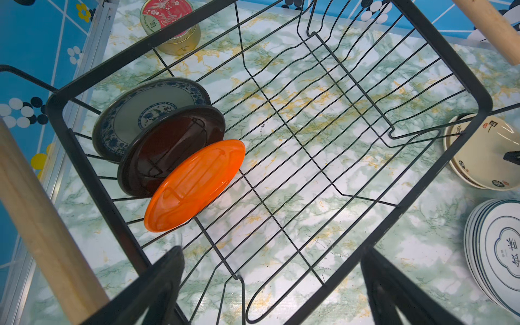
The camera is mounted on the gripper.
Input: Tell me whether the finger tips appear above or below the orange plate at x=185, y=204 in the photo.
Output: Below
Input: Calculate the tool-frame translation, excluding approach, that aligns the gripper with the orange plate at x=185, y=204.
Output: Left by 12.0 cm / down by 9.1 cm
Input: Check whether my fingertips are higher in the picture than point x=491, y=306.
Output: Yes
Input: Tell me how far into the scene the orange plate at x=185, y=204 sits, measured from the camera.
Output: 25.6 cm
